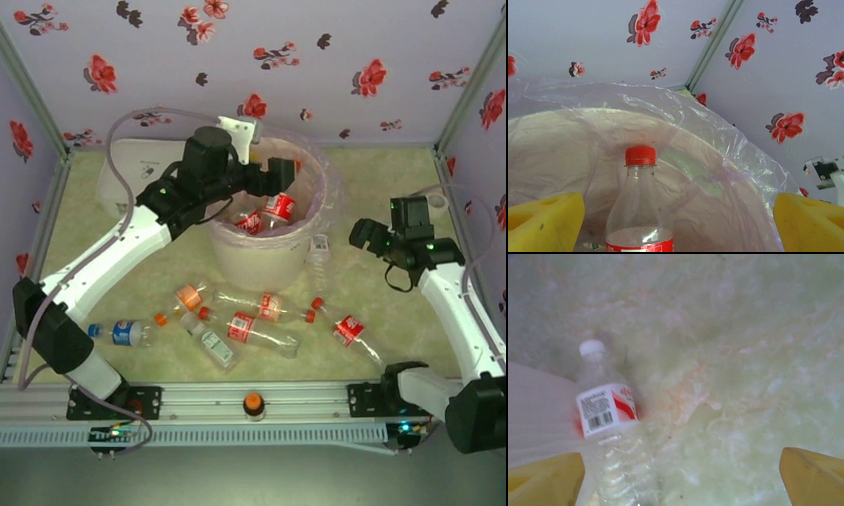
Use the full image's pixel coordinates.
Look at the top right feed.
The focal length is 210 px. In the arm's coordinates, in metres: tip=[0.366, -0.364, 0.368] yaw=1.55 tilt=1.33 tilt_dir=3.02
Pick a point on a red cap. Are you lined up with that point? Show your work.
Red cap: at (641, 156)
Spot straight below the gripper: (628, 250)
Gap right in the image ≈ -0.007 m (measured in the arm's xy plane; from this camera angle, the point appears right of the landing spot)
Gap up in the image ≈ 0.075 m
Image right, in the arm's axes = (cos(yaw), sin(yaw)) = (cos(1.55), sin(1.55)) = (0.021, 1.000)
Image up, in the arm's axes = (-sin(yaw), cos(yaw)) = (-1.000, 0.021)
Move = gap right × image right + gap up × image up = -0.007 × (0.021, 1.000) + 0.075 × (-1.000, 0.021) = (-0.075, -0.005) m
Target = tip + move = (0.366, -0.364) + (-0.075, -0.005) = (0.291, -0.369) m
Distance to move = √((-0.075)² + (-0.005)²) = 0.075 m
Lined up (within 0.02 m)? 0.075 ≥ 0.02, so no
